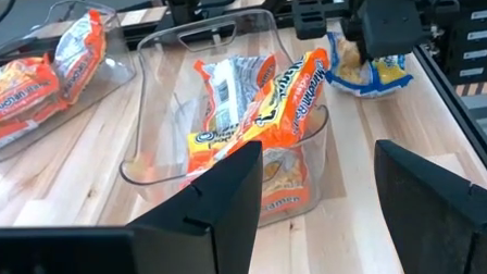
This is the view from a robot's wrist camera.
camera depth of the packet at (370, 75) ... 17.3 inches
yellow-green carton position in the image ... Not in view
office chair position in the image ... Not visible
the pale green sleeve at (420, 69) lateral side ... Not in view
